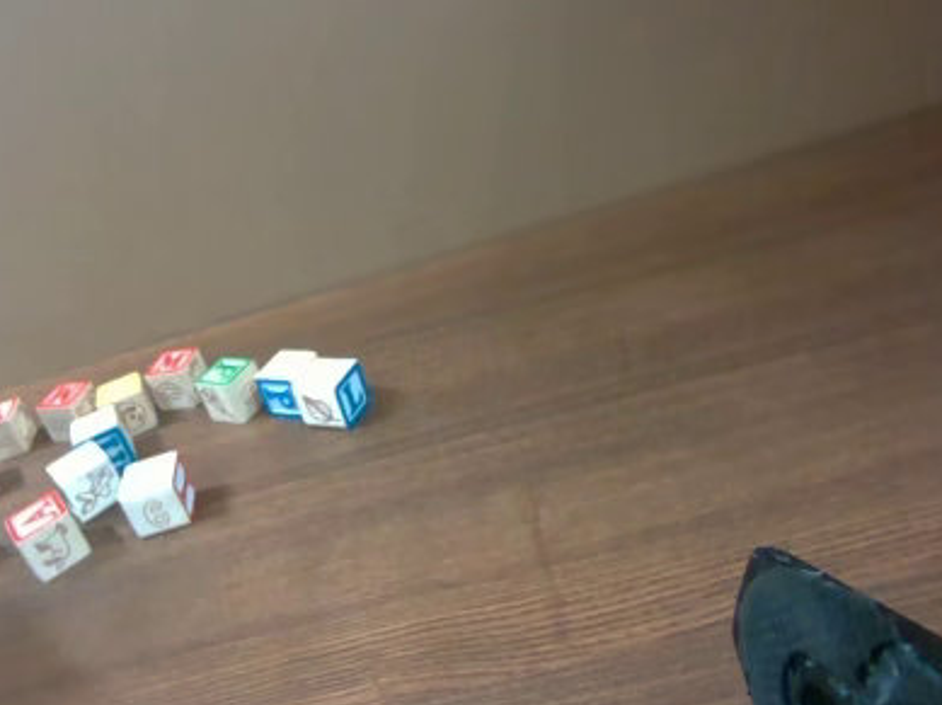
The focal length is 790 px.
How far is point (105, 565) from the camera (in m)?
0.411
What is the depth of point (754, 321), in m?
0.431
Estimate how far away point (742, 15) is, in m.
0.571
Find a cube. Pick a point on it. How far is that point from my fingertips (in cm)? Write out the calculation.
Where the fingertips would meet: at (356, 584), depth ≈ 9.5 cm
Cube: at (153, 490), depth ≈ 40.8 cm
Forward = object depth − fingertip depth = 40.8 − 9.5 = 31.3 cm
Right of the fingertips ≈ -10.6 cm
Down from the fingertips ≈ 6.7 cm
Total distance = √(forward² + right² + down²) = √(31.3² + (-10.6)² + 6.7²) = 33.7 cm
